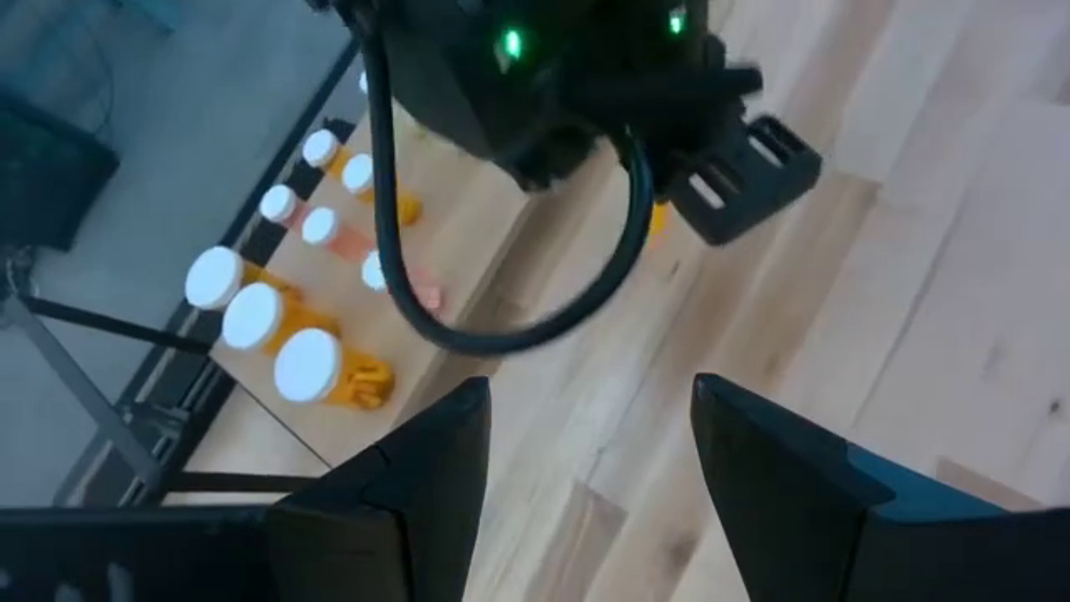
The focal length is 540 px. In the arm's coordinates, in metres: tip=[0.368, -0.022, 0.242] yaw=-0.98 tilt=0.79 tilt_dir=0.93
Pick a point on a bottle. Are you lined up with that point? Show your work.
Bottle: at (325, 373)
Going straight down, the gripper lands at: (690, 483)
Offset right in the image ≈ -0.194 m
Offset up in the image ≈ 0.059 m
Image right, in the arm's axes = (cos(yaw), sin(yaw)) = (cos(-0.98), sin(-0.98)) = (0.557, -0.830)
Image up, in the arm's axes = (-sin(yaw), cos(yaw)) = (0.830, 0.557)
Move = offset right × image right + offset up × image up = -0.194 × (0.557, -0.830) + 0.059 × (0.830, 0.557) = (-0.059, 0.194) m
Target = tip + move = (0.368, -0.022) + (-0.059, 0.194) = (0.309, 0.172) m
Length of the move = √((-0.059)² + 0.194²) = 0.203 m
Lined up (within 0.02 m)? 0.203 ≥ 0.02, so no
